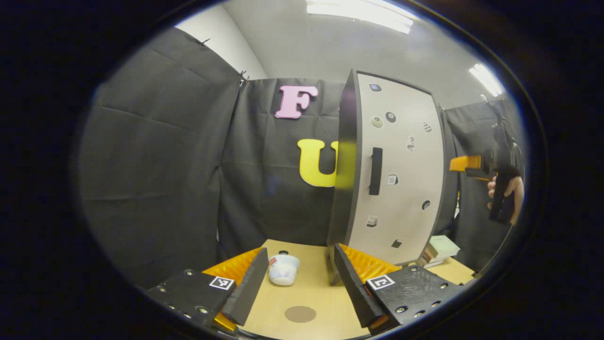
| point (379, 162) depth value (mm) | 413 |
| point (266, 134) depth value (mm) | 1013 |
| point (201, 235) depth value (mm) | 703 |
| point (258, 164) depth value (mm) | 990 |
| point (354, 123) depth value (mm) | 455 |
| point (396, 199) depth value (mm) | 416 |
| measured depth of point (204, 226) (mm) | 743 |
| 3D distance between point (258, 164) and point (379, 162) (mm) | 780 |
